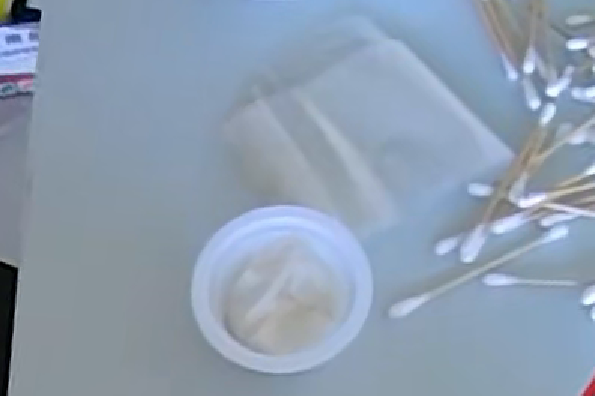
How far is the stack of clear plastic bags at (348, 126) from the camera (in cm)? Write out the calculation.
Endpoints: (280, 57), (429, 205)
Physical size: about 7.8 cm
Apparent size = sqrt((429 - 280)^2 + (205 - 57)^2) = 210 px
Focal length: about 970 px
Depth = focal length * physical size / apparent size = 970 * 7.8 / 210 = 36.0 cm
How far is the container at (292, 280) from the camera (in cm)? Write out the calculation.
Endpoints: (190, 287), (373, 287)
Physical size: about 5.9 cm
Apparent size = 373 - 190 = 183 px
Depth = focal length * physical size / apparent size = 970 * 5.9 / 183 = 31.3 cm
